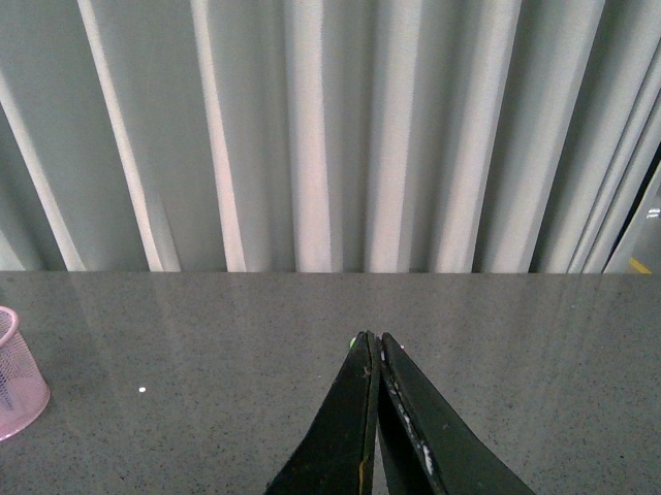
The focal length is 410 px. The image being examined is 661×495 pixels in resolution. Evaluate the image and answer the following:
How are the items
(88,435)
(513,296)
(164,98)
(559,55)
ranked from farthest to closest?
(513,296), (164,98), (559,55), (88,435)

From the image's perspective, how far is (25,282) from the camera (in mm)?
625

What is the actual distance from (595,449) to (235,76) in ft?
1.823

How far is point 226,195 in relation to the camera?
579mm

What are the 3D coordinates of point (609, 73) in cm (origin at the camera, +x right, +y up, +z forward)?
(33.9, 21.8, 49.5)

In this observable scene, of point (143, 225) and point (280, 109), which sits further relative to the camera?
point (143, 225)

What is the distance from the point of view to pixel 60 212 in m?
0.591

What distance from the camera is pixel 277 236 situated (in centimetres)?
66.6

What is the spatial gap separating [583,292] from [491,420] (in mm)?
310

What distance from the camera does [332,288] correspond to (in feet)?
2.025

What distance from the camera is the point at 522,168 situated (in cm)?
55.6

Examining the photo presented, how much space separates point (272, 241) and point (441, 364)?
329 millimetres

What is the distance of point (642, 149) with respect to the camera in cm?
52.7

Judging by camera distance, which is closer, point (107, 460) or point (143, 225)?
point (107, 460)

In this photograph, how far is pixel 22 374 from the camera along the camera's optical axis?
38.4 cm

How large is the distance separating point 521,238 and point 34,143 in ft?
2.252

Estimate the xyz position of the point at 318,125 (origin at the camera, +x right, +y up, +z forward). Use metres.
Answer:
(-0.016, 0.163, 0.527)

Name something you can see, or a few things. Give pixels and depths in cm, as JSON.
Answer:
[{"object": "cup", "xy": [16, 376], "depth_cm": 37.6}]
